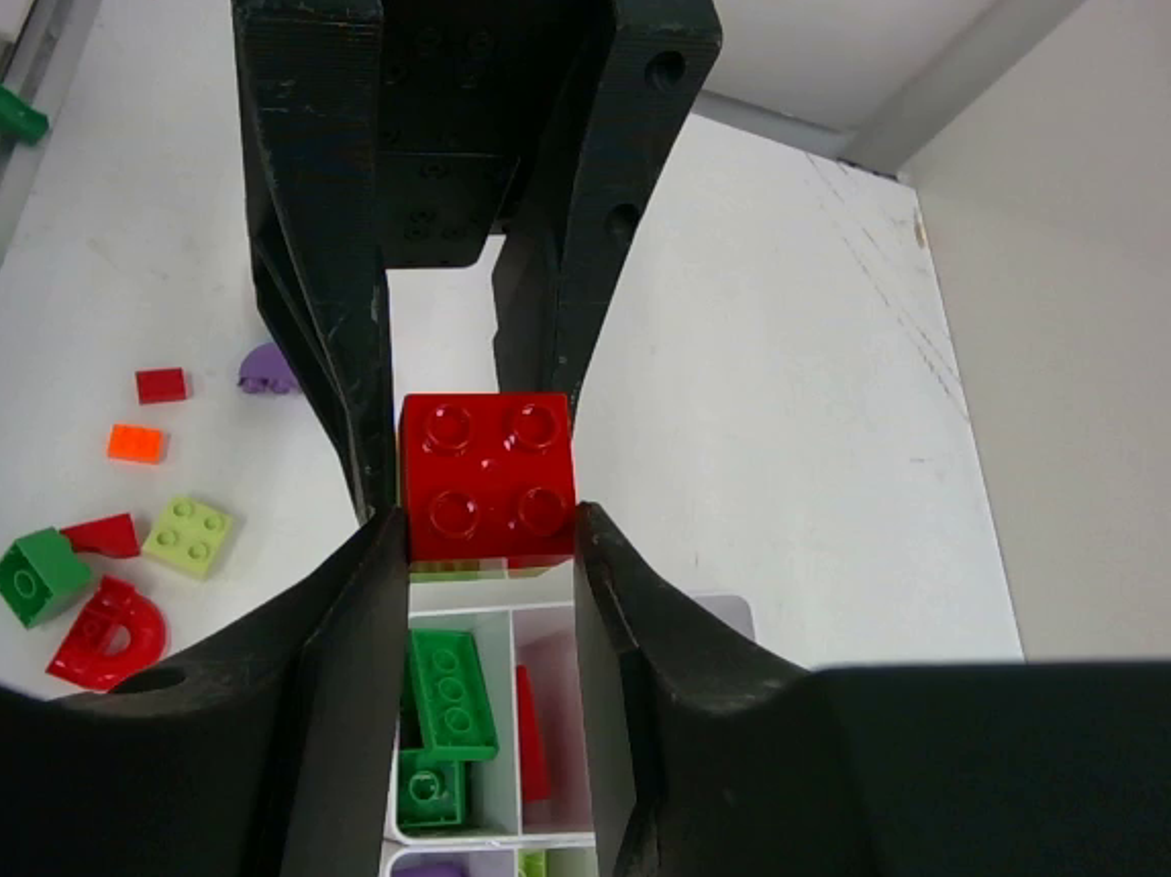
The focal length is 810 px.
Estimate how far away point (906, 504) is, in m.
0.59
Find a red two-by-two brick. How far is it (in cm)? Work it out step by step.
Location: (488, 492)
Endpoints: (402, 481), (572, 481)
Span in pixels = 572 - 402 = 170 px
Physical span ~ 3.2 cm
Distance from the camera = focal length * physical span / span in pixels = 810 * 3.2 / 170 = 15.2 cm
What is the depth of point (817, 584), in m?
0.54
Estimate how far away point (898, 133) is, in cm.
81.6
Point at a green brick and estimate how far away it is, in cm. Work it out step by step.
Location: (39, 578)
Endpoints: (14, 541), (63, 606)
Span in pixels = sqrt((63 - 14)**2 + (606 - 541)**2) = 81 px
Physical span ~ 3.6 cm
Distance from the camera = focal length * physical span / span in pixels = 810 * 3.6 / 81 = 36.0 cm
